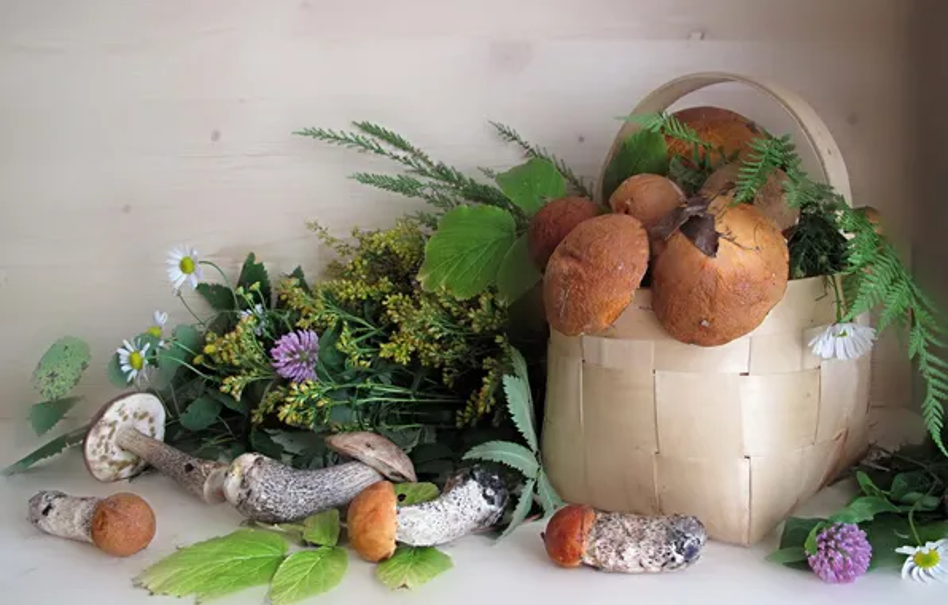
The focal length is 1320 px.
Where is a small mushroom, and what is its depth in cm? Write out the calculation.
Location: (312, 486)
Edges: (226, 497), (407, 457)
Apparent size = sqrt((407 - 226)^2 + (497 - 457)^2) = 185 px
True size: about 11.4 cm
Depth = focal length * true size / apparent size = 1320 * 11.4 / 185 = 81.3 cm
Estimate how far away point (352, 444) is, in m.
0.835
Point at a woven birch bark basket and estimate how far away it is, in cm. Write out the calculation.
Location: (708, 395)
Edges: (654, 513), (826, 128)
Apparent size = sqrt((826 - 654)^2 + (513 - 128)^2) = 422 px
True size: about 24.7 cm
Depth = focal length * true size / apparent size = 1320 * 24.7 / 422 = 77.3 cm
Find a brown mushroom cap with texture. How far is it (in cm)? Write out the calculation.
Location: (372, 521)
Edges: (369, 561), (379, 481)
Apparent size = sqrt((379 - 369)^2 + (561 - 481)^2) = 81 px
True size: about 4.6 cm
Depth = focal length * true size / apparent size = 1320 * 4.6 / 81 = 75.0 cm
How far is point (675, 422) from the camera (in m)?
0.767
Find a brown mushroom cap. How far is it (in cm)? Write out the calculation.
Location: (719, 274)
Edges: (672, 336), (764, 217)
Apparent size = sqrt((764 - 672)^2 + (336 - 217)^2) = 150 px
True size: about 8.3 cm
Depth = focal length * true size / apparent size = 1320 * 8.3 / 150 = 73.0 cm
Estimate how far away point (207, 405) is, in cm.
96.3
